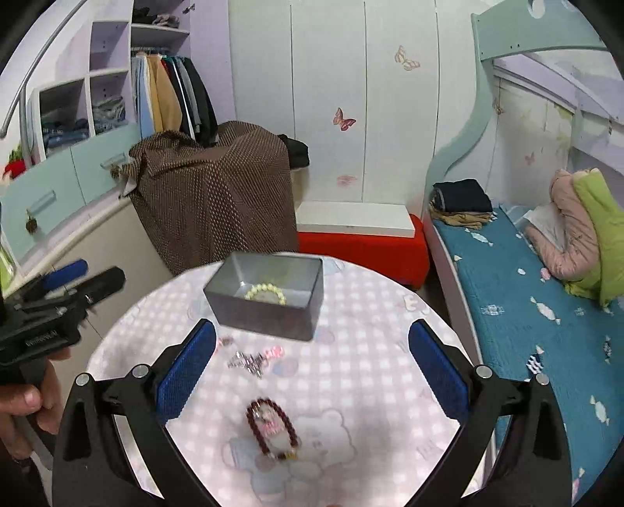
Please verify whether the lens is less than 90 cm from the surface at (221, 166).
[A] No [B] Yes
[B]
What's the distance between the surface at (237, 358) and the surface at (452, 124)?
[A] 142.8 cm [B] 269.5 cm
[A]
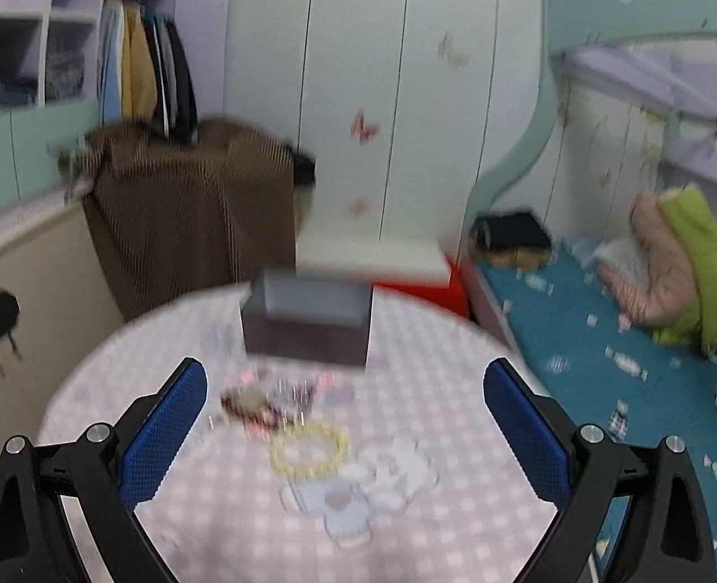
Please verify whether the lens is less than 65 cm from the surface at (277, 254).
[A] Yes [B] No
[B]
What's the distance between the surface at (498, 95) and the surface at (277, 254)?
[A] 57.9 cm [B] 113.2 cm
[B]
